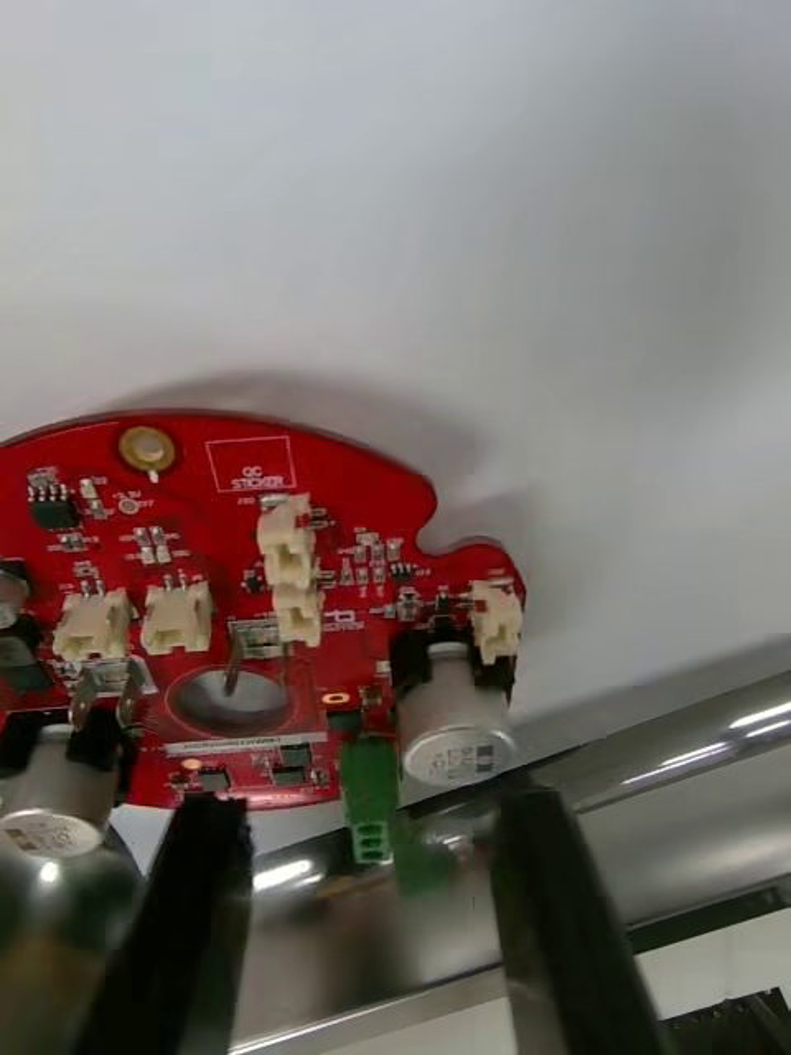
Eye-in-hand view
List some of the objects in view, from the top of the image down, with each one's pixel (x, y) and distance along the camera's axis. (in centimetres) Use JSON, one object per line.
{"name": "red circuit board", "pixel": [132, 501], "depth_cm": 7.8}
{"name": "shiny metal bar", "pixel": [688, 808], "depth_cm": 12.7}

